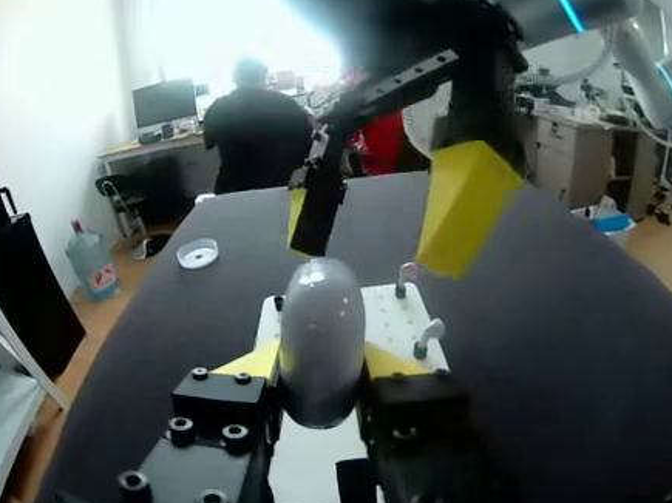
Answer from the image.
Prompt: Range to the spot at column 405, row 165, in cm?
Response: 143.9 centimetres

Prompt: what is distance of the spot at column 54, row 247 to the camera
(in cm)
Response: 147.8 centimetres

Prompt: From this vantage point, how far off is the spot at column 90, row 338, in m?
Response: 1.290 metres

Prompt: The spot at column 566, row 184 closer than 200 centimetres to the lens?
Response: yes

